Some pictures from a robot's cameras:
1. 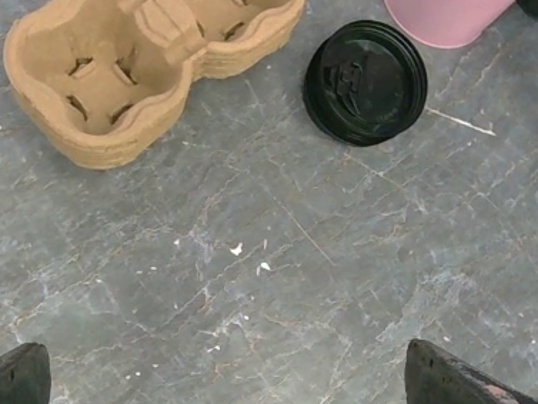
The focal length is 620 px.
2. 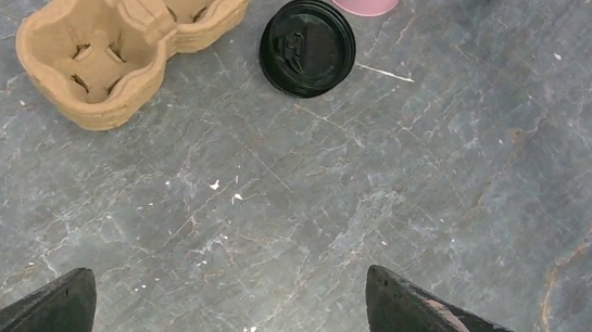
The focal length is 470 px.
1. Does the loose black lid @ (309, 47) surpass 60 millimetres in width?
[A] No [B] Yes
B
